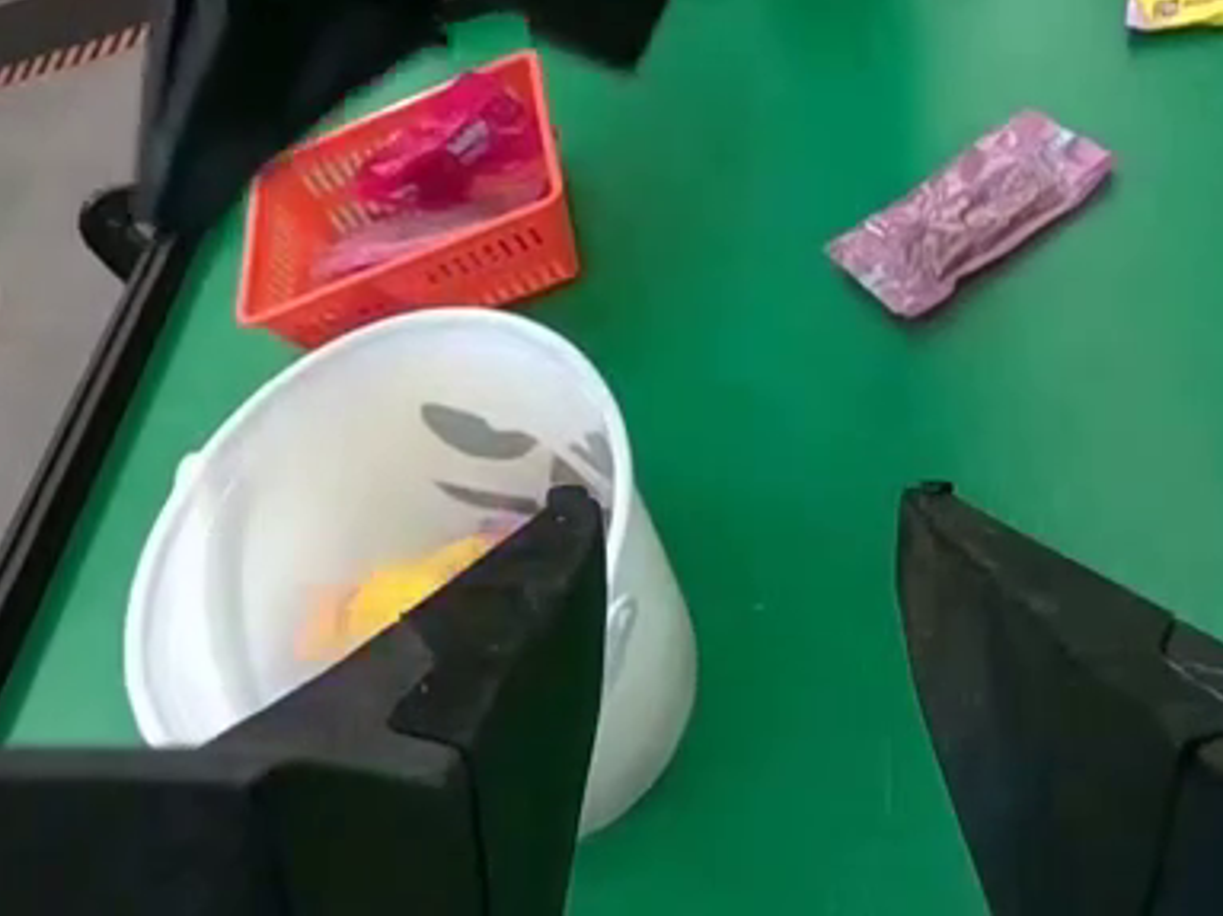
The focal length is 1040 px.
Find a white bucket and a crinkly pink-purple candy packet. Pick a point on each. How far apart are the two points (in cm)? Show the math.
White bucket: at (419, 426), depth ≈ 34.2 cm
Crinkly pink-purple candy packet: at (1029, 167), depth ≈ 41.7 cm
Difference across the image ≈ 24.9 cm
Depth difference = 41.7 - 34.2 = 7.5 cm
Total distance = √(difference across the image² + depth difference²) = √(24.9² + 7.5²) = 26.0 cm
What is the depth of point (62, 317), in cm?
218.4
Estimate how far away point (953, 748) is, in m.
0.090
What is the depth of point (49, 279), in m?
2.285
